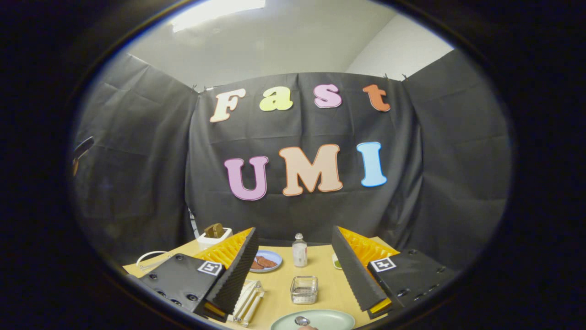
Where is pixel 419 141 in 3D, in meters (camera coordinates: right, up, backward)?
(0.919, 0.245, -0.807)

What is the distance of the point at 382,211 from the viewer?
77.5 centimetres

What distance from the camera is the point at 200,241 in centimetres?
47.0

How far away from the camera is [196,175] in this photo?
919 mm

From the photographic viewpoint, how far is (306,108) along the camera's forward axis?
0.92 m

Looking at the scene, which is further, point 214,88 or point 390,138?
point 214,88

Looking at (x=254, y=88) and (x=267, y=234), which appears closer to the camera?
(x=267, y=234)

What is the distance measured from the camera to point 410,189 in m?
0.79

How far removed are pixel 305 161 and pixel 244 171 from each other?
0.38 m

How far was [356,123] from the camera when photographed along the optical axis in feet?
2.90

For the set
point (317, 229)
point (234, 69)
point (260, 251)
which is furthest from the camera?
point (234, 69)

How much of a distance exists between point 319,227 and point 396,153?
738 millimetres

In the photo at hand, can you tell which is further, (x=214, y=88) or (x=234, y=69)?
(x=234, y=69)

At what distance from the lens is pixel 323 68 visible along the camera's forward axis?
7.387ft

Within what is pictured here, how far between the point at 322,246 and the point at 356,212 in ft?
0.98

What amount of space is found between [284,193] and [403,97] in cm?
128.4

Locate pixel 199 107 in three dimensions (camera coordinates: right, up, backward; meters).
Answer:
(-0.815, 0.618, -0.980)

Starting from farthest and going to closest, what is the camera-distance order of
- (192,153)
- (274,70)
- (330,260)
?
(274,70), (192,153), (330,260)

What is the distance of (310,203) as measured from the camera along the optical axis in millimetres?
839

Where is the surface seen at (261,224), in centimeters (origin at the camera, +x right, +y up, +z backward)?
(-20.6, -37.5, -84.9)

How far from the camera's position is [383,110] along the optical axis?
2.923 ft

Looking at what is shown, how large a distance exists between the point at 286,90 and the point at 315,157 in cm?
63.5

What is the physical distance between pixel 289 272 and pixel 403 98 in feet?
5.08
